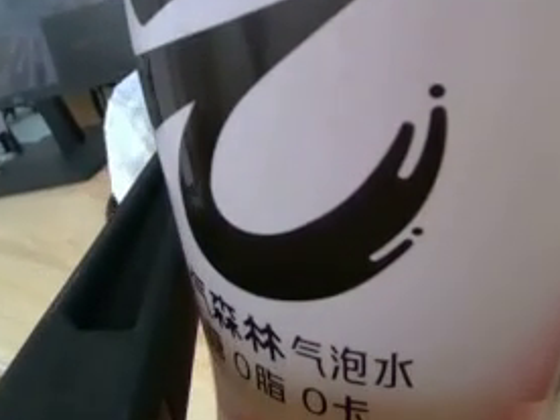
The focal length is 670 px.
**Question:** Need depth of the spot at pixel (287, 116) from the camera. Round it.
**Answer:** Approximately 0.06 m

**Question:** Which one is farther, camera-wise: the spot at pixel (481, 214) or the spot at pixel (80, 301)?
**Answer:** The spot at pixel (80, 301)

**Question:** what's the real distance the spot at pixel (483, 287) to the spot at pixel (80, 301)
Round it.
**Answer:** Approximately 0.05 m

